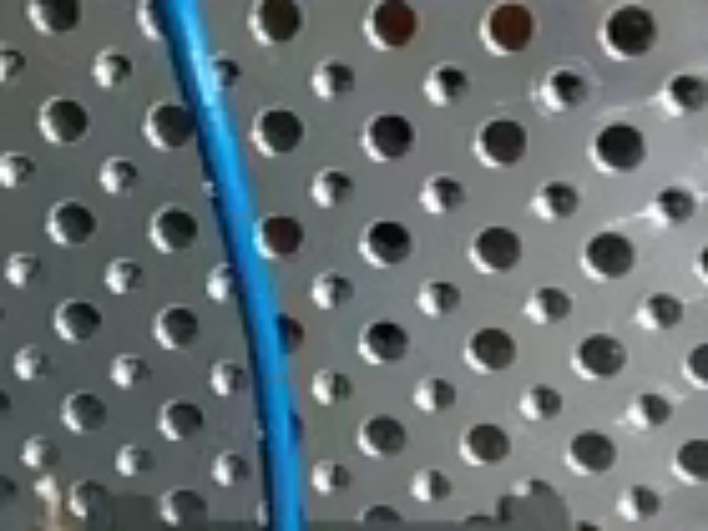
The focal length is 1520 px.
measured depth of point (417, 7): 10in
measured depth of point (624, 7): 10in
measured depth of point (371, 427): 12in
